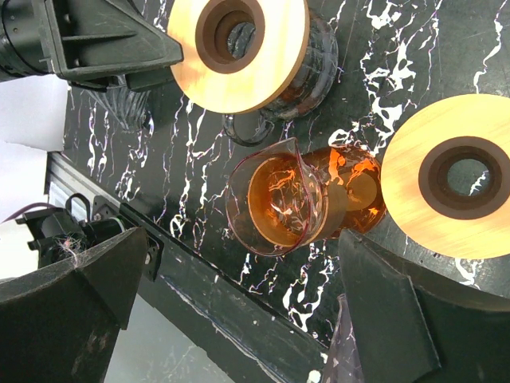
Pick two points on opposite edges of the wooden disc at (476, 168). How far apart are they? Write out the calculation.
Real span ≈ 11.7 cm
Edge pixels: (476, 95), (476, 258)
Apparent span = 258 − 95 = 163 px
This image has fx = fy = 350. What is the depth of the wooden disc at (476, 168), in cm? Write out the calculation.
Depth = focal length × real span ÷ apparent span = 350 × 11.7 ÷ 163 = 25.1 cm
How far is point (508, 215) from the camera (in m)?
0.236
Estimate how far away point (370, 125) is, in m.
0.314
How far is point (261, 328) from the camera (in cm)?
41.4
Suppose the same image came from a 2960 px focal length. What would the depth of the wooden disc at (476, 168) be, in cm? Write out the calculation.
Depth = focal length × real span ÷ apparent span = 2960 × 11.7 ÷ 163 = 212.5 cm
